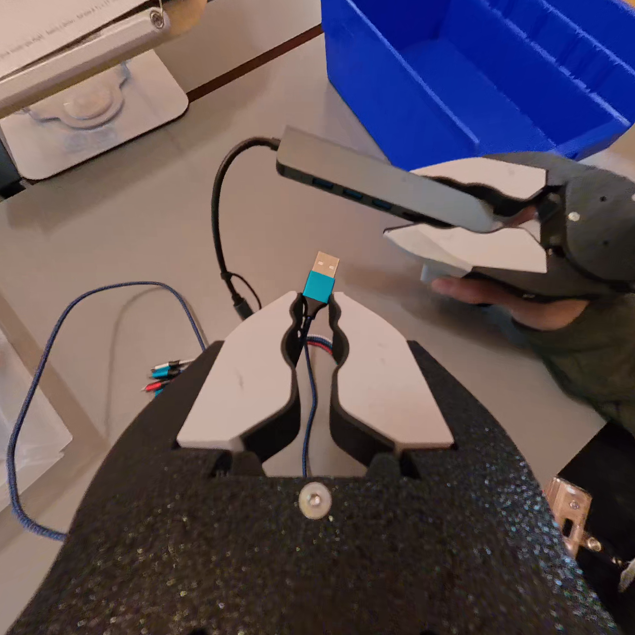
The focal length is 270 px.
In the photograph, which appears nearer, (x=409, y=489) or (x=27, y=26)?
(x=409, y=489)

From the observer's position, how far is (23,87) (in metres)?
0.227

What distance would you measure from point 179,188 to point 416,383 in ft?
1.171

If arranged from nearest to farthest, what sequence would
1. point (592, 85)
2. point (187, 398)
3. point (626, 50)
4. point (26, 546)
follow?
point (187, 398) → point (26, 546) → point (626, 50) → point (592, 85)

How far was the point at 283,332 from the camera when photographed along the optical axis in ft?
0.320

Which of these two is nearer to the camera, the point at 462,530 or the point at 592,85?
the point at 462,530

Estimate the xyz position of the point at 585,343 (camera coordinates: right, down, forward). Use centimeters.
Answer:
(19.4, 1.9, 19.4)

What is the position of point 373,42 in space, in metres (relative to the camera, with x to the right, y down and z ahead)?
(0.052, -0.255, 0.247)

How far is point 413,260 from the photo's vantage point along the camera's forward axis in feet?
0.935

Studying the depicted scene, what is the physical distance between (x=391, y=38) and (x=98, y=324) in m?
0.510

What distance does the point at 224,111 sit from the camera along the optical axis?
1.168 feet

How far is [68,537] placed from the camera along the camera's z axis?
0.048 meters

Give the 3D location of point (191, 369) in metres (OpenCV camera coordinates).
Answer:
(-0.039, 0.016, 0.082)

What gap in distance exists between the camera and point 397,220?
30.2cm

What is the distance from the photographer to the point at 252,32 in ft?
1.319

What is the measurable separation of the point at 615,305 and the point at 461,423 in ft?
0.667

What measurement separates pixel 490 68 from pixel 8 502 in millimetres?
672

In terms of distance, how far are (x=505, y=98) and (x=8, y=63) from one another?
51.9cm

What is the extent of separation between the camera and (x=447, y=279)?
0.188m

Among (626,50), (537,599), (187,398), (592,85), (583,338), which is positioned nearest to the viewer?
(537,599)

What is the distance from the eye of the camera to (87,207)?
31.5 cm

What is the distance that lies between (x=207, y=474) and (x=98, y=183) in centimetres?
41.3
